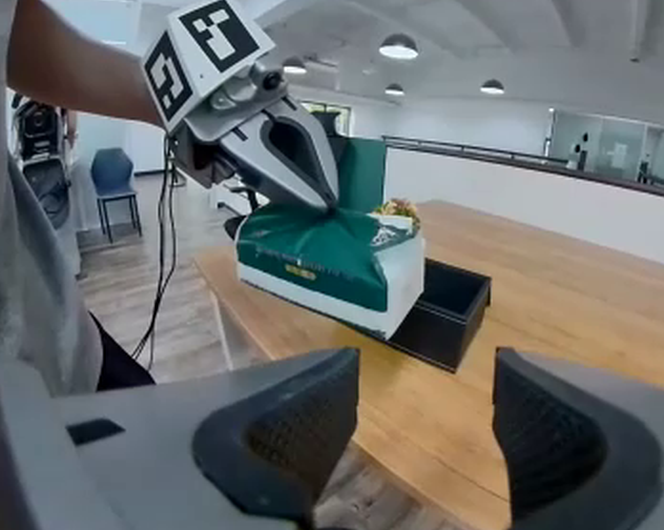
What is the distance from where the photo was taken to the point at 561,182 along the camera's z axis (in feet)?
2.587

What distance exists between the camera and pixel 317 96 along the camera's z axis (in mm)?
5787

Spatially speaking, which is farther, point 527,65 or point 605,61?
point 527,65

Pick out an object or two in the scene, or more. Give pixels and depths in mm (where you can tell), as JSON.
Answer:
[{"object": "box", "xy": [455, 311]}, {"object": "pack", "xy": [321, 256], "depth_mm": 228}]

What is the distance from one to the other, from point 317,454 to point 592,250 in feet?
3.403

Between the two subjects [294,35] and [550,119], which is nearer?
[550,119]

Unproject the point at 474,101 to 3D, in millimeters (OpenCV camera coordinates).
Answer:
(2934, -3569, 5096)

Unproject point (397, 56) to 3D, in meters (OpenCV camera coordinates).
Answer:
(0.698, -2.721, 3.122)

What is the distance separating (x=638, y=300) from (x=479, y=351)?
1.553ft

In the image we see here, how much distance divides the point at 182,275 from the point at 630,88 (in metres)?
7.059

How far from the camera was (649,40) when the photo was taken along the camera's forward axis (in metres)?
1.876

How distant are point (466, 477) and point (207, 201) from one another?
14.320 feet

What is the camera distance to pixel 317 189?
244mm

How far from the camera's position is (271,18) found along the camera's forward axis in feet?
7.926

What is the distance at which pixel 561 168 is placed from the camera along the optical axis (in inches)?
31.27

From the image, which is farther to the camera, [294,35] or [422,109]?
[422,109]

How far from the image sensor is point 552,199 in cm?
83.7

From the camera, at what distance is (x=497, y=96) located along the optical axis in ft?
15.345
